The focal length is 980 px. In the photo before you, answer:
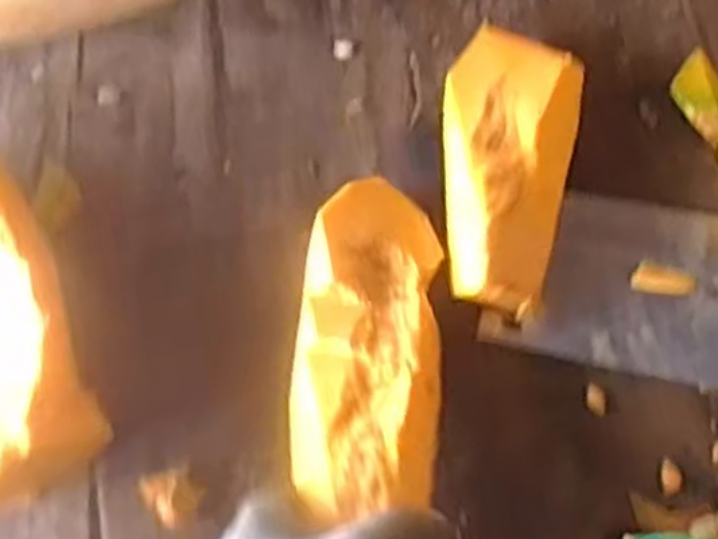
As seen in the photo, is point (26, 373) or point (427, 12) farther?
point (427, 12)

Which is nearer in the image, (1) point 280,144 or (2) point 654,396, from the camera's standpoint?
(2) point 654,396

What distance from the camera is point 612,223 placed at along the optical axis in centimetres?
53.2

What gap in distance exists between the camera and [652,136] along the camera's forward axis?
54.7cm

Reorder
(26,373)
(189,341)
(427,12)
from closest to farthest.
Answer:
(26,373), (189,341), (427,12)

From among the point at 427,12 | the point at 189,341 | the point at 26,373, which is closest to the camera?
the point at 26,373

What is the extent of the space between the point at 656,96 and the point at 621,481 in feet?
0.73

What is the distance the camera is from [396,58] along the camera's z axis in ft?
1.91

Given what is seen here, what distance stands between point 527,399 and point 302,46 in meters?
0.25

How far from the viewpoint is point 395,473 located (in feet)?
1.45

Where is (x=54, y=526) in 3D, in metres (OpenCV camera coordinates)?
(-0.139, 0.118, 0.500)

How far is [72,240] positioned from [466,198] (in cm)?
21.8

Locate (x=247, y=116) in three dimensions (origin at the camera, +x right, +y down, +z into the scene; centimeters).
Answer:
(-6.3, -8.9, 57.9)

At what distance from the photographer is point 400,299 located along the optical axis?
503mm

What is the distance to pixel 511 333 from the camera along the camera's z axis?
505mm

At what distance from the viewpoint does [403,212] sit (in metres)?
0.53

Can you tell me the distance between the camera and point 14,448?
1.495ft

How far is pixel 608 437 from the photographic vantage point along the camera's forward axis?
488 millimetres

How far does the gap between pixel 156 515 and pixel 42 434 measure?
6.7cm

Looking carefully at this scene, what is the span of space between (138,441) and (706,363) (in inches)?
11.22

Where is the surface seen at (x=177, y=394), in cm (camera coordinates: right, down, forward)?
(-8.9, 6.2, 52.5)

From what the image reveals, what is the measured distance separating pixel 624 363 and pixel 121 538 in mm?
254

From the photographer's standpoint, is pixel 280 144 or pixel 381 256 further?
pixel 280 144
